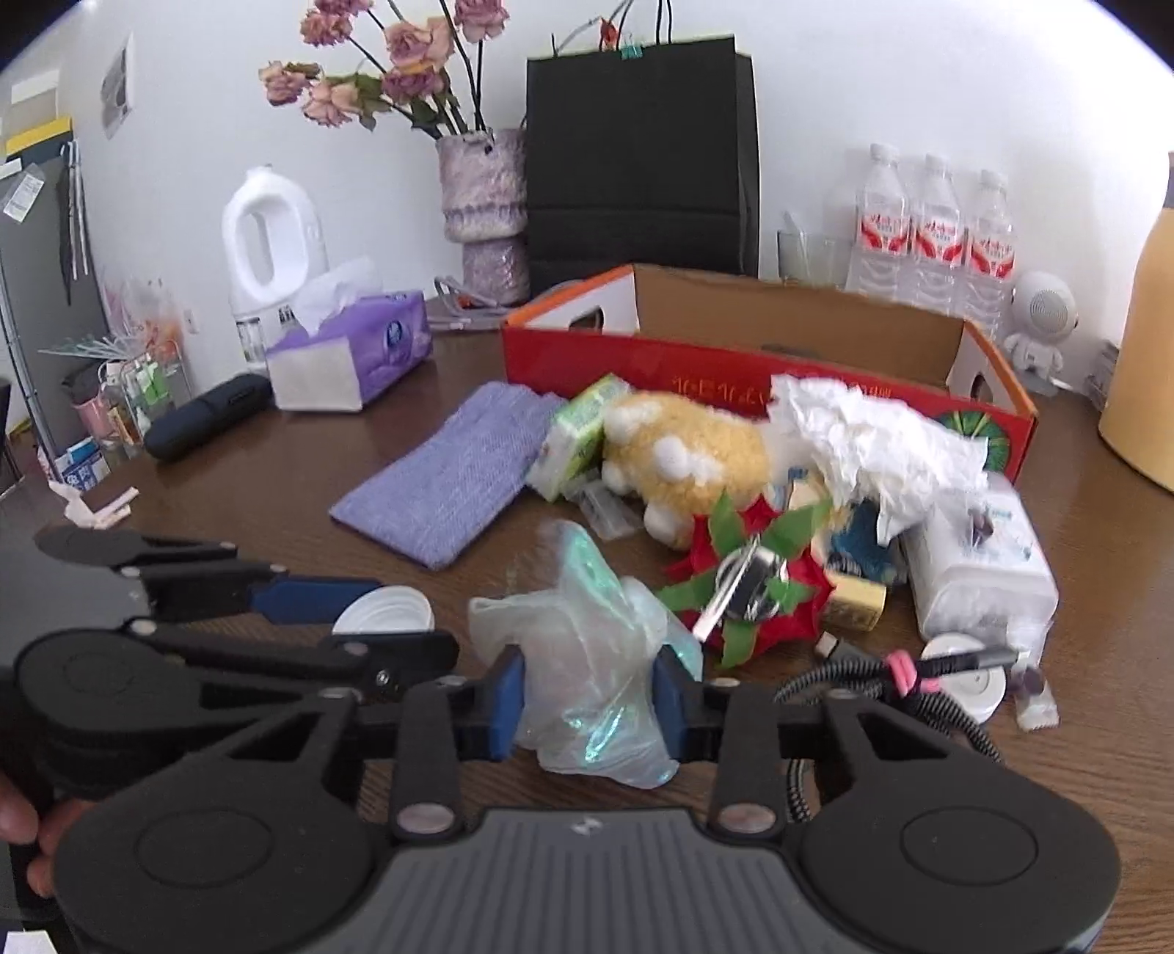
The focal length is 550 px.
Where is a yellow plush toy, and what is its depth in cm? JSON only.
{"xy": [674, 452], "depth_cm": 22.2}
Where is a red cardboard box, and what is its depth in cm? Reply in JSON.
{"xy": [658, 316], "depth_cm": 50.5}
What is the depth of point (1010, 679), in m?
0.164
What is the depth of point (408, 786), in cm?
6.1
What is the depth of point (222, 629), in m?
0.220
